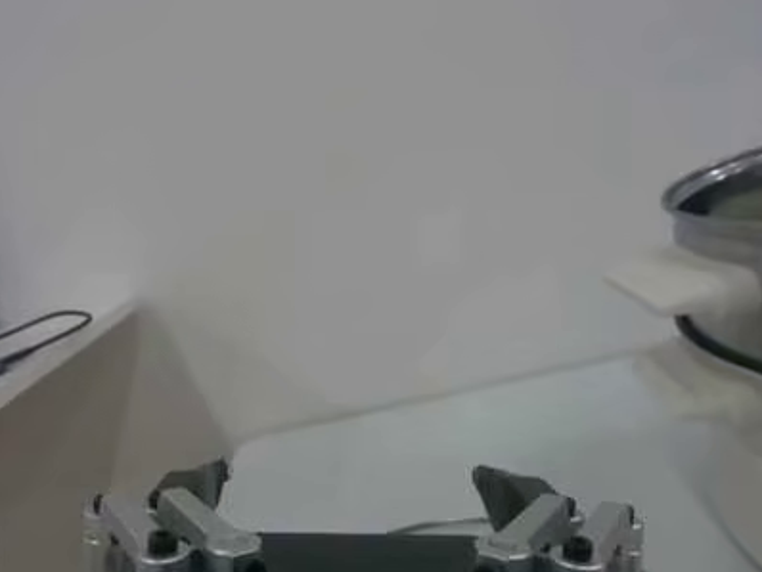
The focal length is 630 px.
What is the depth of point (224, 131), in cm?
69.2
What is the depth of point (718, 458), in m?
0.390
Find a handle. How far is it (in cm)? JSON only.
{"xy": [684, 284], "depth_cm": 31.1}
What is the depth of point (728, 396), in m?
0.316
